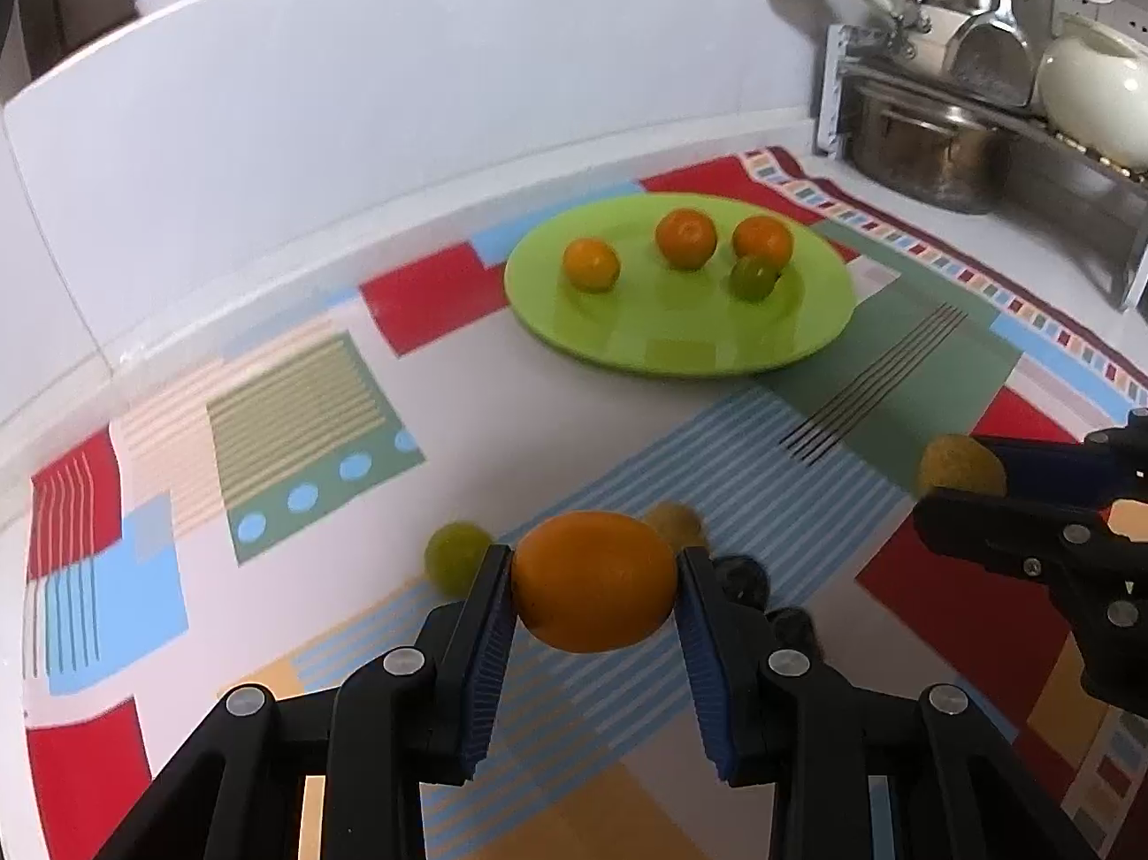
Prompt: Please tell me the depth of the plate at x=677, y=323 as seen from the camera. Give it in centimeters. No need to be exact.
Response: 30 centimeters

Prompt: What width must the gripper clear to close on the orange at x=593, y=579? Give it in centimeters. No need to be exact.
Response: 3 centimeters

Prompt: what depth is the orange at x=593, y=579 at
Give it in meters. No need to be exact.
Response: 0.10 meters

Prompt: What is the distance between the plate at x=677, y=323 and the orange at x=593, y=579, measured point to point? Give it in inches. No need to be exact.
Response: 9 inches

